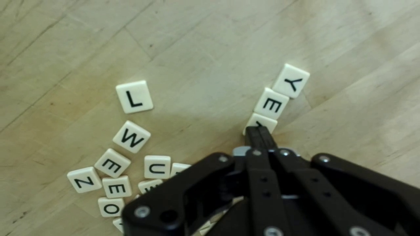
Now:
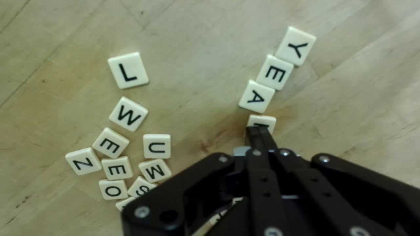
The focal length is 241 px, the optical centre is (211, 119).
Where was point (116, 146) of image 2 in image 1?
[118, 166]
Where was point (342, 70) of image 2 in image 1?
[333, 102]
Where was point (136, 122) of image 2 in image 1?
[138, 144]
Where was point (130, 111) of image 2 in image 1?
[134, 134]
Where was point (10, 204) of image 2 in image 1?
[7, 219]
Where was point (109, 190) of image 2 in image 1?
[108, 208]
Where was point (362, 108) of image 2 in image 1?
[351, 137]
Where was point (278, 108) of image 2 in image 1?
[273, 134]
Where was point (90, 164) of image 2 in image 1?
[91, 183]
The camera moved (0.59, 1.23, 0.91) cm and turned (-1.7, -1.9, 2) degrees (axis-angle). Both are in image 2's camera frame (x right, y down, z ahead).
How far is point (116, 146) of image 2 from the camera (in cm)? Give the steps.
Match in image 1: (118, 166)
Lens distortion: small
With the camera's turn undone = (118, 166) rotated by (1.7, 1.9, -2) degrees = (129, 161)
Disparity in y = 161 − 146 = 15 px
Pixels from centre = 161 − 119 = 42 px
Depth = (focal length × move down − pixels from centre × move ahead) / disparity = (241 × 1.23 − 42 × 0.91) / 15 = (296.43 − 38.22) / 15 = 258.21 / 15 = 17.2 cm
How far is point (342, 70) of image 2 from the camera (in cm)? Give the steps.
Match in image 1: (333, 102)
Lens distortion: small
With the camera's turn undone = (333, 102) rotated by (1.7, 1.9, -2) degrees = (343, 90)
Disparity in y = 90 − 70 = 20 px
Pixels from centre = 90 − 119 = -29 px
Depth = (focal length × move down − pixels from centre × move ahead) / disparity = (241 × 1.23 − (-29) × 0.91) / 20 = (296.43 − (-26.39)) / 20 = 322.82 / 20 = 16.1 cm
